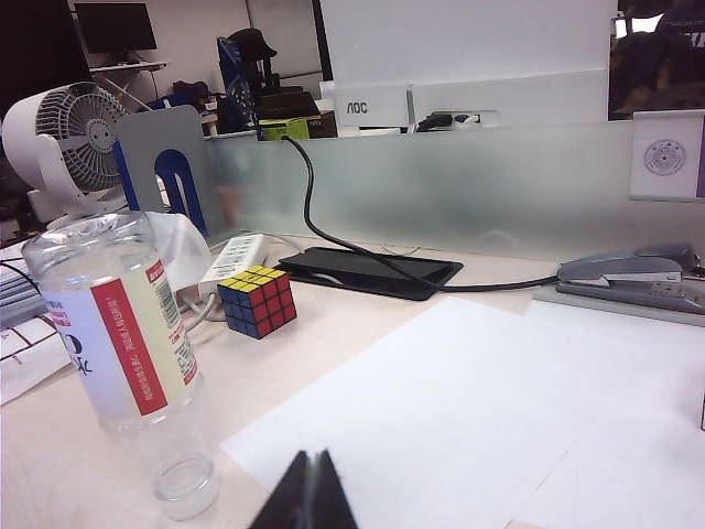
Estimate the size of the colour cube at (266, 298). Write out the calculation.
Physical size ≈ 7.8 cm
Endpoints: (224, 311), (290, 292)
Size in pixels = √((290 - 224)² + (311 - 292)²) = 69 px
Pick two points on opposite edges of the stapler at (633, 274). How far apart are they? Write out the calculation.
Physical size ≈ 5.2 cm
Endpoints: (629, 302), (637, 249)
Size in pixels = √((637 - 629)² + (302 - 249)²) = 54 px
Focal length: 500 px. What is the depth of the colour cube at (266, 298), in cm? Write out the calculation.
Depth = focal length · physical size / size in pixels = 500 · 7.8 / 69 = 56.5 cm
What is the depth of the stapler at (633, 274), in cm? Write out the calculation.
Depth = focal length · physical size / size in pixels = 500 · 5.2 / 54 = 48.1 cm
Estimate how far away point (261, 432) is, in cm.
40.5
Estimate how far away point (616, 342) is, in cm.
44.4
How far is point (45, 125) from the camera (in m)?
0.886
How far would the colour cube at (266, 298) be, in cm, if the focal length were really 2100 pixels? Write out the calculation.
Depth = focal length · physical size / size in pixels = 2100 · 7.8 / 69 = 237.4 cm
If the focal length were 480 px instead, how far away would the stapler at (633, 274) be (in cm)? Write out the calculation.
Depth = focal length · physical size / size in pixels = 480 · 5.2 / 54 = 46.2 cm
